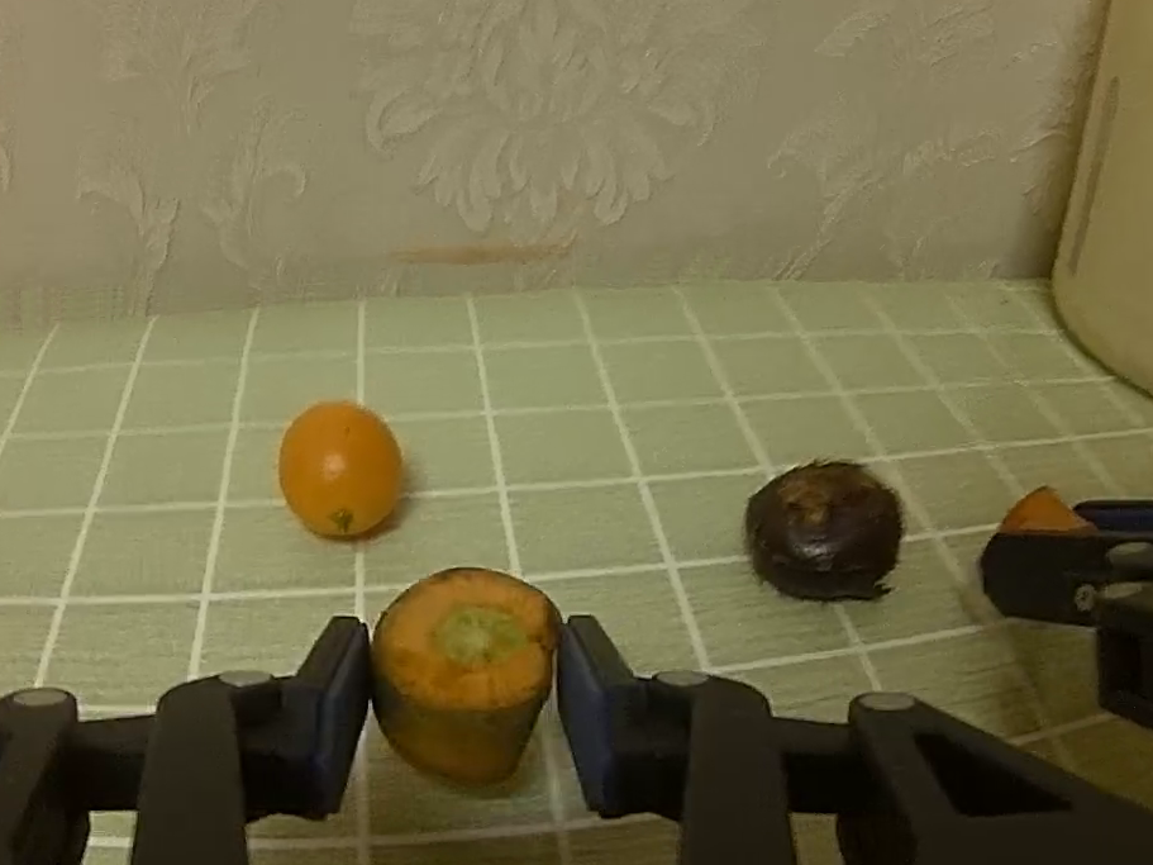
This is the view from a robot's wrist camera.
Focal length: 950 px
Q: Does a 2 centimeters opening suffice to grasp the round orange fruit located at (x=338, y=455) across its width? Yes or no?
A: No
